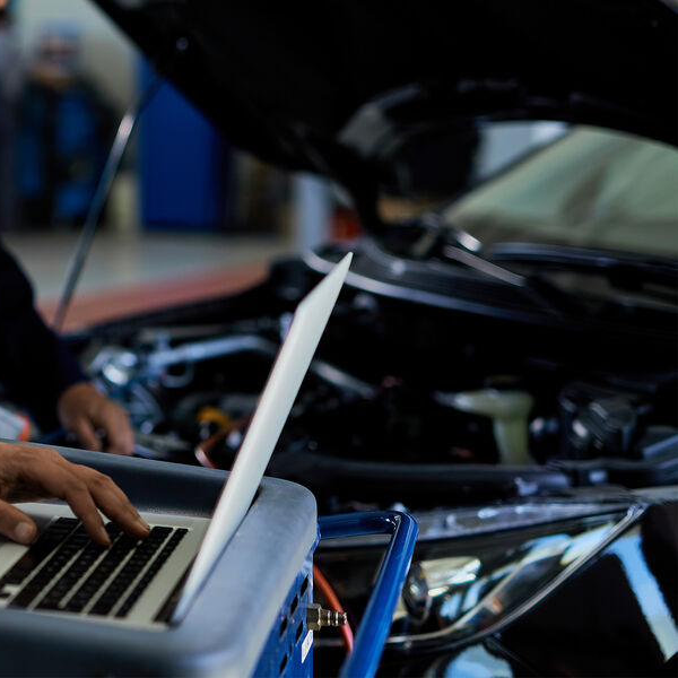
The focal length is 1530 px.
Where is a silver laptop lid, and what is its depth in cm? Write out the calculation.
Position in the image: (266, 427)
Edges: (177, 620), (347, 254)
Size in pixels = √((347 - 177)² + (620 - 254)²) = 404 px
Real size ≈ 21.7 cm
Distance = focal length · real size / size in pixels = 1530 · 21.7 / 404 = 82.2 cm
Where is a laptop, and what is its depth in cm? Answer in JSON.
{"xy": [69, 548], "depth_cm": 89.2}
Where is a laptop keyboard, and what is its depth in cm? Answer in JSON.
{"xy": [86, 570], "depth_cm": 86.3}
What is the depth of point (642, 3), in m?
1.285
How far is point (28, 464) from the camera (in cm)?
91.1
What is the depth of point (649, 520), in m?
1.189
